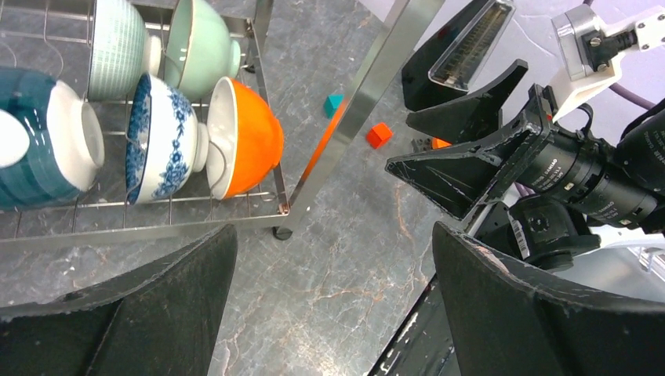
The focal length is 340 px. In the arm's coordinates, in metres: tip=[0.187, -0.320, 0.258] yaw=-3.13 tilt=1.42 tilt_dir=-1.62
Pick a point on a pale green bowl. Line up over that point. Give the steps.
Pale green bowl: pixel (201, 47)
Going straight down, the gripper lands at: (255, 321)
Error right in the image ≈ -0.095 m
Error up in the image ≈ 0.225 m
Image right, in the arm's axes = (cos(yaw), sin(yaw)) = (cos(-3.13), sin(-3.13)) = (-1.000, -0.012)
Image up, in the arm's axes = (-sin(yaw), cos(yaw)) = (0.012, -1.000)
Move = error right × image right + error up × image up = -0.095 × (-1.000, -0.012) + 0.225 × (0.012, -1.000) = (0.098, -0.224) m
Target = tip + move = (0.187, -0.320) + (0.098, -0.224) = (0.285, -0.544) m
Length of the move = √(0.098² + (-0.224)²) = 0.244 m
Already lined up (within 0.02 m)? 0.244 ≥ 0.02, so no
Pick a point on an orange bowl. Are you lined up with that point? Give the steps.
Orange bowl: pixel (245, 133)
Going straight down, the gripper lands at: (255, 321)
Error right in the image ≈ -0.042 m
Error up in the image ≈ 0.126 m
Image right, in the arm's axes = (cos(yaw), sin(yaw)) = (cos(-3.13), sin(-3.13)) = (-1.000, -0.012)
Image up, in the arm's axes = (-sin(yaw), cos(yaw)) = (0.012, -1.000)
Move = error right × image right + error up × image up = -0.042 × (-1.000, -0.012) + 0.126 × (0.012, -1.000) = (0.044, -0.125) m
Target = tip + move = (0.187, -0.320) + (0.044, -0.125) = (0.231, -0.445) m
Length of the move = √(0.044² + (-0.125)²) = 0.133 m
Lined up (within 0.02 m)? 0.133 ≥ 0.02, so no
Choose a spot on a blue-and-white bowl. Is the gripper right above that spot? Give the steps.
Blue-and-white bowl: pixel (167, 136)
Going straight down, the gripper lands at: (255, 321)
Error right in the image ≈ -0.101 m
Error up in the image ≈ 0.112 m
Image right, in the arm's axes = (cos(yaw), sin(yaw)) = (cos(-3.13), sin(-3.13)) = (-1.000, -0.012)
Image up, in the arm's axes = (-sin(yaw), cos(yaw)) = (0.012, -1.000)
Move = error right × image right + error up × image up = -0.101 × (-1.000, -0.012) + 0.112 × (0.012, -1.000) = (0.102, -0.111) m
Target = tip + move = (0.187, -0.320) + (0.102, -0.111) = (0.289, -0.431) m
Length of the move = √(0.102² + (-0.111)²) = 0.151 m
Lined up (within 0.02 m)? 0.151 ≥ 0.02, so no
